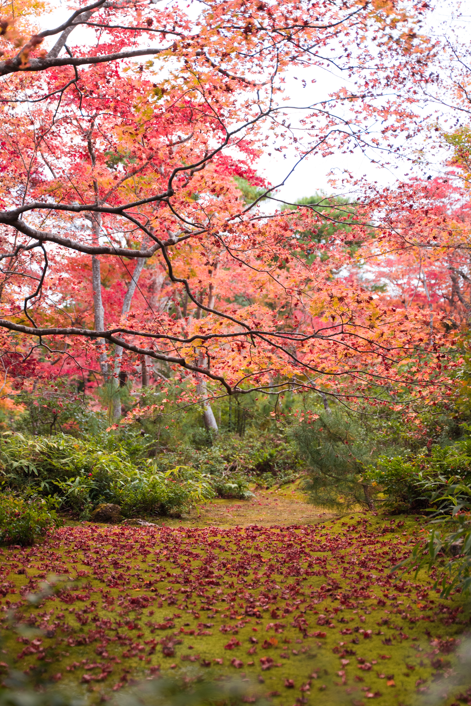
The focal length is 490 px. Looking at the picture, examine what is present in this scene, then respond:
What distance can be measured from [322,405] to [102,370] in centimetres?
455

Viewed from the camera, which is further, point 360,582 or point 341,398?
point 341,398

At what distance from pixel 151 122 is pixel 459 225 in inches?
181

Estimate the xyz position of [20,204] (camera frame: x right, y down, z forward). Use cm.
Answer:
(-351, -242, 805)

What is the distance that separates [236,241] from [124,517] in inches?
143

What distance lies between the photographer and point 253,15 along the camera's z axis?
3984 mm

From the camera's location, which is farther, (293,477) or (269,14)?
(293,477)

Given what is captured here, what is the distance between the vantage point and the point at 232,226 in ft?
15.5

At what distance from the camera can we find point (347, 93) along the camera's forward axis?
4.46 m

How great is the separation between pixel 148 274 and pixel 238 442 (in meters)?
6.26

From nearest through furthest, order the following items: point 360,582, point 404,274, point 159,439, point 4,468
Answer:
point 360,582 → point 4,468 → point 159,439 → point 404,274

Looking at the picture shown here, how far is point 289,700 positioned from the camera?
76.1 inches

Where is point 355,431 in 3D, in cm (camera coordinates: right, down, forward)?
(160, 105, 661)

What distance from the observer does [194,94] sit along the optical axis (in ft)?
14.8

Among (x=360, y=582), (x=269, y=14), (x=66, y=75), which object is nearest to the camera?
(x=360, y=582)

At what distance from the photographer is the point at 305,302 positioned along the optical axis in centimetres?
789

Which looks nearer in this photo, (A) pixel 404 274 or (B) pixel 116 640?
(B) pixel 116 640

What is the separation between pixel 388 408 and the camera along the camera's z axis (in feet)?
24.2

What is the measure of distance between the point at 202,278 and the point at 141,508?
6336 mm

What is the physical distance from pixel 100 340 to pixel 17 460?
3872mm

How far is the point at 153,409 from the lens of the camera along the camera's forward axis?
9.10m

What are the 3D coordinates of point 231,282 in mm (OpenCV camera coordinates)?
(-108, -1934, 13633)

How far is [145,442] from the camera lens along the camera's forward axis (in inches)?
371
